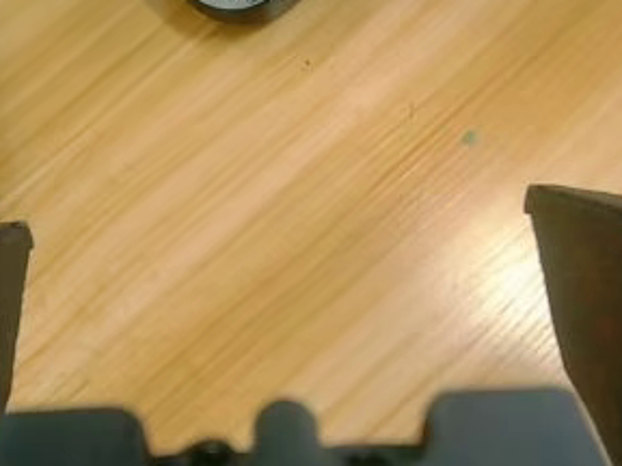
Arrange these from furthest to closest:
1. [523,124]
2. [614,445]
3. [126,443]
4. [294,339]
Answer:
1. [523,124]
2. [294,339]
3. [614,445]
4. [126,443]

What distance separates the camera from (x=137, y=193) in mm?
324

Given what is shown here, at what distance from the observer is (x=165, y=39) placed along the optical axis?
34.6cm

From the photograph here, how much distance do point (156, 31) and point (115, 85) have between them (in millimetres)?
37

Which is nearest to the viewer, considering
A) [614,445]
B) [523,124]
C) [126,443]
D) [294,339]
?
[126,443]

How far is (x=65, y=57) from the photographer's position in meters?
0.343

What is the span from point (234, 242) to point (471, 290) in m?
0.118

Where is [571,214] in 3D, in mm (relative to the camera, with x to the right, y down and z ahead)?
(42, -3, 107)

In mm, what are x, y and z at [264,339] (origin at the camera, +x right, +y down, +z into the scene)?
(-22, 52, 305)

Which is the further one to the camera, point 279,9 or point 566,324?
point 279,9

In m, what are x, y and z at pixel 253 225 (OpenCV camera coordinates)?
(-0.029, -0.004, 0.320)

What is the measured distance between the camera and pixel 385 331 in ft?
1.008

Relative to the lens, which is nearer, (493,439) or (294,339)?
(493,439)

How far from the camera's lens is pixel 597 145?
0.333 meters

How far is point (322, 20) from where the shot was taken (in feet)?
1.149

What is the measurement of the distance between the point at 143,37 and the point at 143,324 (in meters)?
0.155

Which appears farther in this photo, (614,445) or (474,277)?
(474,277)

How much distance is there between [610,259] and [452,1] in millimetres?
290

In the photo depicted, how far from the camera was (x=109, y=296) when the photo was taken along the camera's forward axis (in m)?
0.309

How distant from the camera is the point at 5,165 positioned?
32.6 centimetres

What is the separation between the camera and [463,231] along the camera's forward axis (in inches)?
12.63

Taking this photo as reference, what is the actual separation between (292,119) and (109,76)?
0.330ft

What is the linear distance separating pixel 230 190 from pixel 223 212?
0.012 meters
